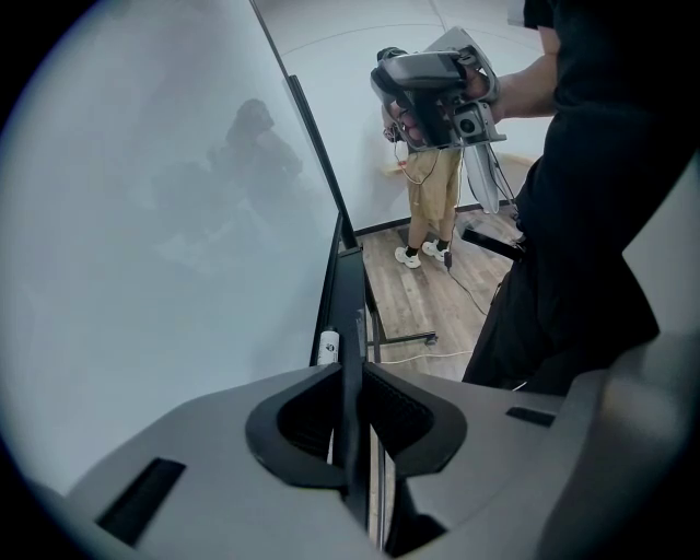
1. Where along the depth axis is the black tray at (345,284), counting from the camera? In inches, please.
It's about 8.0 inches away.
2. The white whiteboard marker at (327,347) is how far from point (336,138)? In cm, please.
About 176.5 centimetres.
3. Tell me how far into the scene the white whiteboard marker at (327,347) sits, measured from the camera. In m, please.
I'd say 0.141 metres.
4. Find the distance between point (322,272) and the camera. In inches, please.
About 8.3 inches from the camera.
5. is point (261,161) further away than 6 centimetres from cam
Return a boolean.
True
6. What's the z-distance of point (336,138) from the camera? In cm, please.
About 123.2 centimetres.
